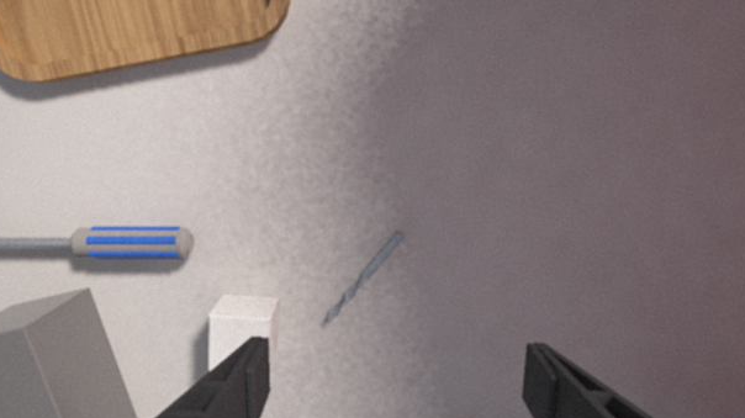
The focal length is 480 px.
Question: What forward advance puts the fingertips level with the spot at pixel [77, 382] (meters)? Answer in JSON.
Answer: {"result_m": 0.089}

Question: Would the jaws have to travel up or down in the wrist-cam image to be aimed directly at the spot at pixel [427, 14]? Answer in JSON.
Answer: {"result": "up"}

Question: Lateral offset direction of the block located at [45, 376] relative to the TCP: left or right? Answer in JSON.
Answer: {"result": "left"}

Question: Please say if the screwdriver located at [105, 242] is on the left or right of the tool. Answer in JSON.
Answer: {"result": "left"}

